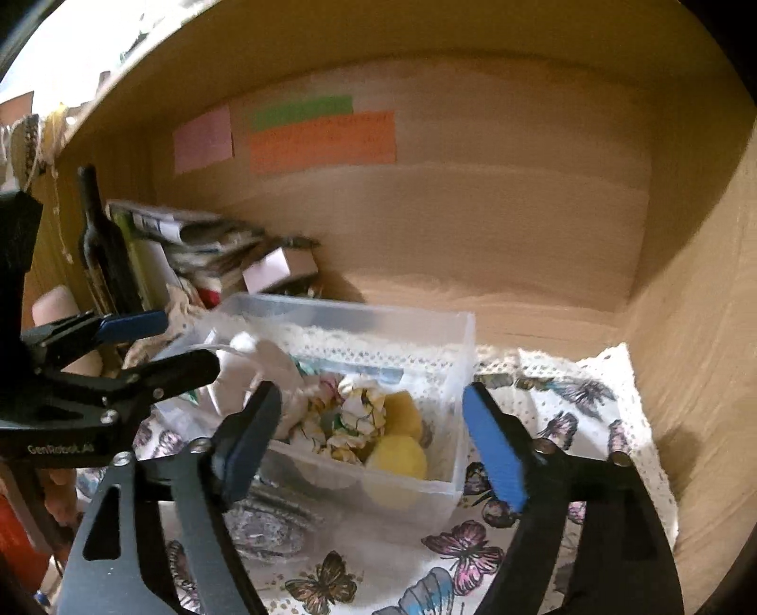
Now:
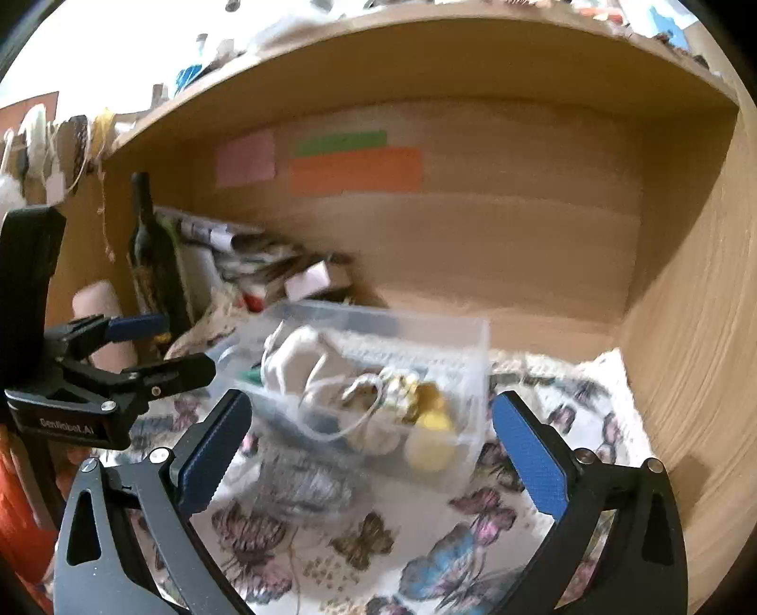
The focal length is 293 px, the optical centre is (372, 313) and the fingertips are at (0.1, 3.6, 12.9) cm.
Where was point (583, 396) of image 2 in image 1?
[585, 400]
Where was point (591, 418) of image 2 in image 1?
[595, 428]
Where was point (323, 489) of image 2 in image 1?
[274, 525]
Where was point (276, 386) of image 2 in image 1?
[212, 407]
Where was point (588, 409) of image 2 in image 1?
[591, 417]
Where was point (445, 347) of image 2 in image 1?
[424, 344]
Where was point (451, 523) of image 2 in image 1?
[425, 568]
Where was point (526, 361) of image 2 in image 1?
[520, 359]
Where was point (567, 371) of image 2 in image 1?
[567, 370]
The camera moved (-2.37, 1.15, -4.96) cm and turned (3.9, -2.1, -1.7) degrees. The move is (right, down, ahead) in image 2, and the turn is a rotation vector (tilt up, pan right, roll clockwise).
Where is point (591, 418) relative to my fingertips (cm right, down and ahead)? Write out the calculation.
Match in image 1: (595, 428)
Lens distortion: too large to triangulate
Estimated depth: about 21.5 cm
Right of the camera: about 21.6 cm
Down from the camera: about 10.3 cm
Offset = (right, down, depth) - fingertips = (21.6, 10.3, 21.5) - (0.1, 3.6, 12.9) = (21.5, 6.7, 8.6) cm
Between the fingers? no
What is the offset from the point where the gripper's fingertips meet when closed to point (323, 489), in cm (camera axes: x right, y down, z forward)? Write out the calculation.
Match in image 1: (274, 525)
Lens distortion: too large to triangulate
Estimated depth: about 18.3 cm
Right of the camera: about -3.6 cm
Down from the camera: about 12.8 cm
Offset = (right, down, depth) - fingertips = (-3.6, 12.8, 18.3) - (0.1, 3.6, 12.9) = (-3.7, 9.2, 5.4) cm
Between the fingers? no
